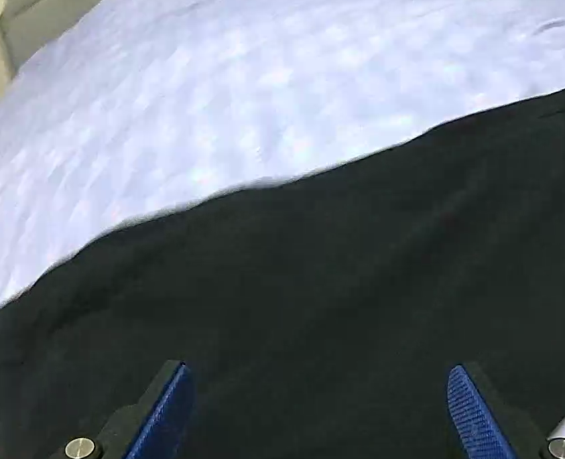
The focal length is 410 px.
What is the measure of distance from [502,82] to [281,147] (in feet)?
0.851

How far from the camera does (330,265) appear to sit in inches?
10.47

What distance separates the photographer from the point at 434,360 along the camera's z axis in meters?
0.218

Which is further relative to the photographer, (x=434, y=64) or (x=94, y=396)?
(x=434, y=64)

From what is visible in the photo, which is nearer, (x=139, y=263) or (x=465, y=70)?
(x=139, y=263)

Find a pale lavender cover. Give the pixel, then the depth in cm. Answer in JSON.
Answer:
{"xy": [258, 71], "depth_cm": 53.6}

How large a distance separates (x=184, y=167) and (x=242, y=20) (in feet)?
1.584

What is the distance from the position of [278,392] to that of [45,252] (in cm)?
32.5

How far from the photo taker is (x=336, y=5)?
680mm

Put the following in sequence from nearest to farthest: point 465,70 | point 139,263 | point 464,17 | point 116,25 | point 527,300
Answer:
point 527,300, point 139,263, point 465,70, point 464,17, point 116,25

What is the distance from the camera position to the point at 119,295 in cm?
30.3

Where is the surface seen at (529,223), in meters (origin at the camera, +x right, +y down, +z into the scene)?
(0.175, -0.007, 0.255)

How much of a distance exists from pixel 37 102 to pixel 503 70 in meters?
0.978

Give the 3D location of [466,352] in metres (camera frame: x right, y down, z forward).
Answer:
(0.108, 0.072, 0.217)

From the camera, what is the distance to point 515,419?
0.246 ft

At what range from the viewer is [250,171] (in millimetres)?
385

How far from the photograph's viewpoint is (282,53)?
1.828 ft

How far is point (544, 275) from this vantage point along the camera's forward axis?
0.760 feet
